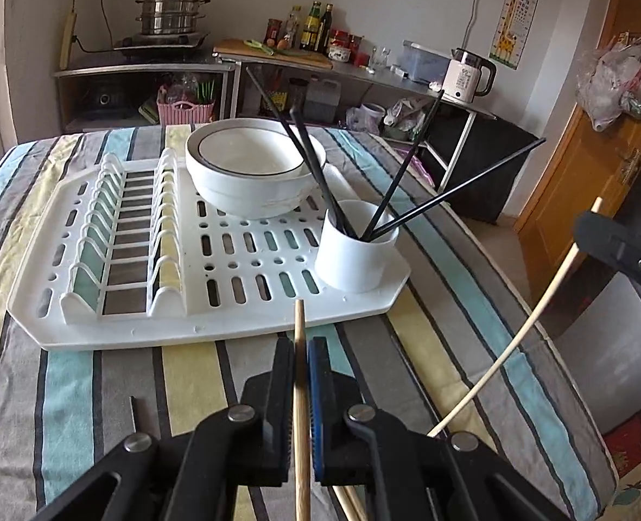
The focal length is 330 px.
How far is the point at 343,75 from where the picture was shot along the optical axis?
1097 millimetres

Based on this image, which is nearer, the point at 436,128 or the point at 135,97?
the point at 135,97

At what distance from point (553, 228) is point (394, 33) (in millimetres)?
1341

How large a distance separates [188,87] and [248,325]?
3.812 feet

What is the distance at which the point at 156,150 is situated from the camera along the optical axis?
17.44 inches

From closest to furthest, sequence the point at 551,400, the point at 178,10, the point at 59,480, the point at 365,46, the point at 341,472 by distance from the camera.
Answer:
the point at 341,472 < the point at 59,480 < the point at 551,400 < the point at 178,10 < the point at 365,46

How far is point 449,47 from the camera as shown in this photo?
140.6cm

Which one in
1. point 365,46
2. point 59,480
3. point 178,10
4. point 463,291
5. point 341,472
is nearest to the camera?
point 341,472

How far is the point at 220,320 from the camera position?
25.6 cm

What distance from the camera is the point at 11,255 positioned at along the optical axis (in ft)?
0.802

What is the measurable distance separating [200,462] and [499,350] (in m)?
0.340

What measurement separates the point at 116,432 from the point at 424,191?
0.521 metres

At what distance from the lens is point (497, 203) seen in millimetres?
1924

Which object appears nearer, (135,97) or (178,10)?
(178,10)

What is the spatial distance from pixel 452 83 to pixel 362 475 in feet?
4.817

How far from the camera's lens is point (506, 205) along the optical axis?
1943mm

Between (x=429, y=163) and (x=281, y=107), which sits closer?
(x=281, y=107)

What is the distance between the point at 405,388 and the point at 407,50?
1.569m

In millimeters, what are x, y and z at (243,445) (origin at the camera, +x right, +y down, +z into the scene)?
(-18, 45, 71)

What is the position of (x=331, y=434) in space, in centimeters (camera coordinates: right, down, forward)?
(0.3, 4.2, 7.3)

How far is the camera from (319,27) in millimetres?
1264

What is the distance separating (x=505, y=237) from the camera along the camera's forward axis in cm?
194.3

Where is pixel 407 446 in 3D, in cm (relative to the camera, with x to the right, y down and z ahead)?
(2.1, 4.3, 6.6)
